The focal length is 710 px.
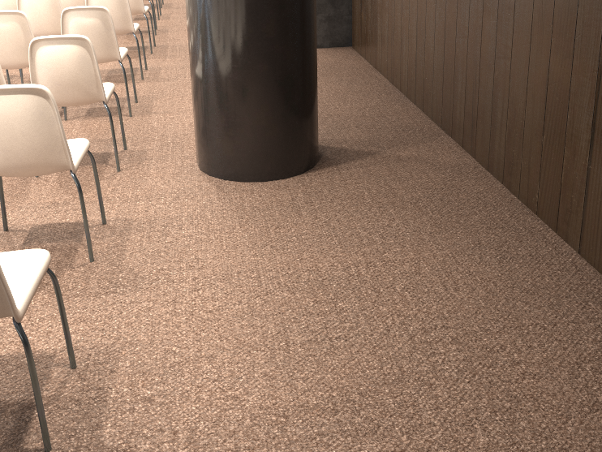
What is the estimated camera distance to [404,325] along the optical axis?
2.92 m

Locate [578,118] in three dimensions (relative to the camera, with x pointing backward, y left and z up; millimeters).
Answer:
(-3239, -1272, 489)

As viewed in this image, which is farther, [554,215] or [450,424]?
[554,215]

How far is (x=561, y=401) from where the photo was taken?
2504 mm

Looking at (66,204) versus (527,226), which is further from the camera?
(66,204)

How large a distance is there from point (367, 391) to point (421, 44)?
348 centimetres

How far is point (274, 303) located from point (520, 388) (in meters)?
1.03

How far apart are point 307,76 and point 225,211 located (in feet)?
3.15

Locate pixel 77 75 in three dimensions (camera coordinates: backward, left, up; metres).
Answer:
(-4.14, 1.34, 0.89)

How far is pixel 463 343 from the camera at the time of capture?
2800 mm

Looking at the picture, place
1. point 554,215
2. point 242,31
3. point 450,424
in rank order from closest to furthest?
point 450,424
point 554,215
point 242,31

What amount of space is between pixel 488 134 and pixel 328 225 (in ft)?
4.12

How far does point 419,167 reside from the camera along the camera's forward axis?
445cm

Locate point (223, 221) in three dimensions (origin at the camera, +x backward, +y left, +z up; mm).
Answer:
(-3800, 411, 24)

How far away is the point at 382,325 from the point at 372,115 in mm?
2834

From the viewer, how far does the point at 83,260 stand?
3.45 metres

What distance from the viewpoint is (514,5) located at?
372 centimetres

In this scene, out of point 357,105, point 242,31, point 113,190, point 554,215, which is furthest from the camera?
point 357,105

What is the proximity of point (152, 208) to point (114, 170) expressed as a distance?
71 cm

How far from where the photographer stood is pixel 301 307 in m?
3.05

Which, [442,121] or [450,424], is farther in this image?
[442,121]

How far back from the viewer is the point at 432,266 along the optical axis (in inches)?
131

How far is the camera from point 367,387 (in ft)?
8.48
